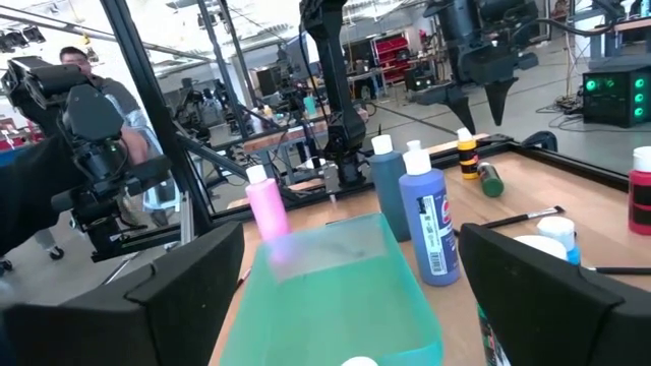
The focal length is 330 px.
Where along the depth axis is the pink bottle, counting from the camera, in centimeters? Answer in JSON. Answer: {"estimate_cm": 51.2}
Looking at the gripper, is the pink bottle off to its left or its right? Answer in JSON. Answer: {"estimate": "left"}
